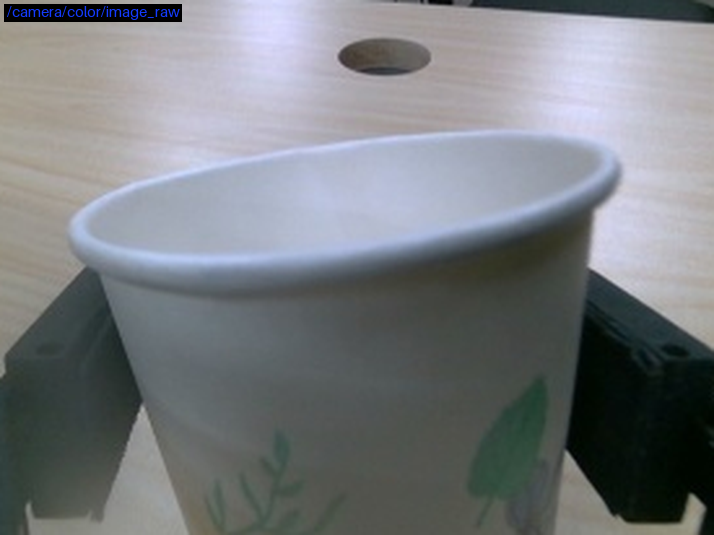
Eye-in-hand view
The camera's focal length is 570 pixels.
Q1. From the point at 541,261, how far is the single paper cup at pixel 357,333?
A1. about 0.020 m

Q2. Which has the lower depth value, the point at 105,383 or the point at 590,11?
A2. the point at 105,383

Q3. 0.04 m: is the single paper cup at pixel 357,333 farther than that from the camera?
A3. yes

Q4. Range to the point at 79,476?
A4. about 0.066 m

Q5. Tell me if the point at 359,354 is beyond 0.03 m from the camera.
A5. yes

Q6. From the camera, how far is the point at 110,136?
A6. about 0.242 m

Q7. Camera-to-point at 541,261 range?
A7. about 0.058 m

